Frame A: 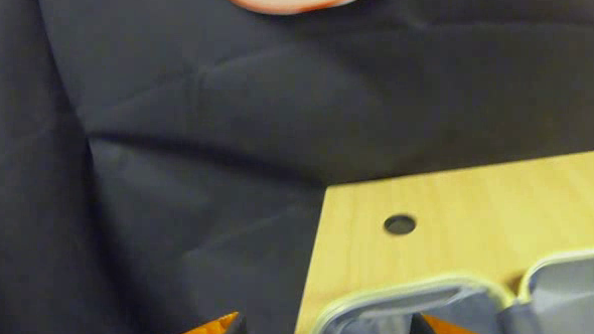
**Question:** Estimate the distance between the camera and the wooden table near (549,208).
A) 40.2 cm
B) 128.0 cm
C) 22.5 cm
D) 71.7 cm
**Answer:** A

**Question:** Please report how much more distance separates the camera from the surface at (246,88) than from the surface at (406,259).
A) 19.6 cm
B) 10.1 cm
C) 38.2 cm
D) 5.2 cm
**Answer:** B

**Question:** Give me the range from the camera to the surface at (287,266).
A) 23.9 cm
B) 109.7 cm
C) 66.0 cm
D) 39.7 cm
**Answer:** C

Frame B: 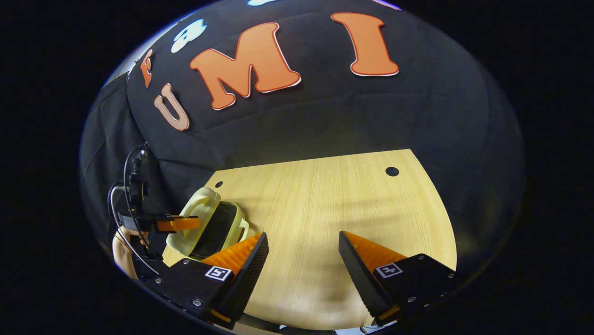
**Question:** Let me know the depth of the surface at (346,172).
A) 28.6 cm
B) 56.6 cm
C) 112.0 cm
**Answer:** B

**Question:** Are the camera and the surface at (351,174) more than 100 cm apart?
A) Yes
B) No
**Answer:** B

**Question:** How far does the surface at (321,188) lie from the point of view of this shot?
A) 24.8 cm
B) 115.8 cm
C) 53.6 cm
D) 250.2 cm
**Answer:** C

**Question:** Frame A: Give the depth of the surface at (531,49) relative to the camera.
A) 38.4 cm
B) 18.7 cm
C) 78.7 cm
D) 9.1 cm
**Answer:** A

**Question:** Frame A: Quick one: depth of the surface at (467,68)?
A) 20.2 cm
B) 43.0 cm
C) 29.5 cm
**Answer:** B

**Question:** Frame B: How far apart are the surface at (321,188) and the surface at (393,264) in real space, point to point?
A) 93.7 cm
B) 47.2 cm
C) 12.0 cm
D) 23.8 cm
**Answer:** B

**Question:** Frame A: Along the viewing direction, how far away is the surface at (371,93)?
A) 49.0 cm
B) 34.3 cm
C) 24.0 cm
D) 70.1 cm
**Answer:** A

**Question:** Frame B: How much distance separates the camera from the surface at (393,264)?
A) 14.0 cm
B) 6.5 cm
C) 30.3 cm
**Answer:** B

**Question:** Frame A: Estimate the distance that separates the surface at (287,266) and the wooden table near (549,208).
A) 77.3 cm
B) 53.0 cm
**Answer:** B

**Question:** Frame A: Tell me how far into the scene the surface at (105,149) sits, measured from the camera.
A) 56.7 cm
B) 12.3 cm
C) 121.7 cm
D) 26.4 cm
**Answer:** A

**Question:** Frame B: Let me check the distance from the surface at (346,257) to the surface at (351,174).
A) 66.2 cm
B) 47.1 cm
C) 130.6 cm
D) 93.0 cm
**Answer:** B

